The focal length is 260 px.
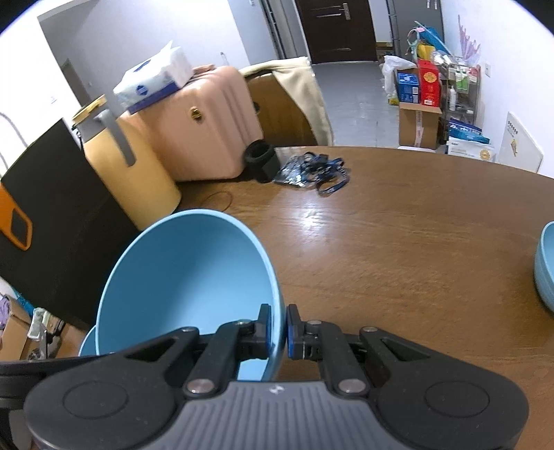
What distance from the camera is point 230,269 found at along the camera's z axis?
7.32 inches

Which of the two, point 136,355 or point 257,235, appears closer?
point 136,355

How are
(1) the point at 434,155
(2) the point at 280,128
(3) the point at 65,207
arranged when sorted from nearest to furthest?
(3) the point at 65,207 → (1) the point at 434,155 → (2) the point at 280,128

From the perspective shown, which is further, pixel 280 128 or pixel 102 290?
pixel 280 128

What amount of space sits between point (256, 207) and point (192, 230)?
0.329 metres

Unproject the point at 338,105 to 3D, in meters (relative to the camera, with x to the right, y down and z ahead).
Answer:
(0.659, -1.577, 2.438)

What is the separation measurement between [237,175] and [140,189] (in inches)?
8.57

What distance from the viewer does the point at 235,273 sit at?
0.605 feet

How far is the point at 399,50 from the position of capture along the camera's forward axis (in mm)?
1899

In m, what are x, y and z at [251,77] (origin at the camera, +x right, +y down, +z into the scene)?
(-0.077, -0.500, 0.624)

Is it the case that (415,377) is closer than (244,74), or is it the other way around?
(415,377)

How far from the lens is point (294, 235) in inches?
17.04

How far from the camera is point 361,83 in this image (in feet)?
9.050

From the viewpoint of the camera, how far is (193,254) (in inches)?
7.45

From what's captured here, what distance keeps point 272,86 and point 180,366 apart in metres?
0.731

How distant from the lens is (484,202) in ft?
1.191

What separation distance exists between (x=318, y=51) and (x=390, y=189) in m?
4.732

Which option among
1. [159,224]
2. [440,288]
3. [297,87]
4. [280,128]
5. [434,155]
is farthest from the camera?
[280,128]

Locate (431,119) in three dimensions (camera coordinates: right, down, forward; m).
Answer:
(1.103, -0.936, 1.431)

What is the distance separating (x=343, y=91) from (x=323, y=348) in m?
3.394

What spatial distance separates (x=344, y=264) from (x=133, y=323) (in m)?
0.294

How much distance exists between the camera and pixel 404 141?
1710 mm

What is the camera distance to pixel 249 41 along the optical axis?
2.102 metres
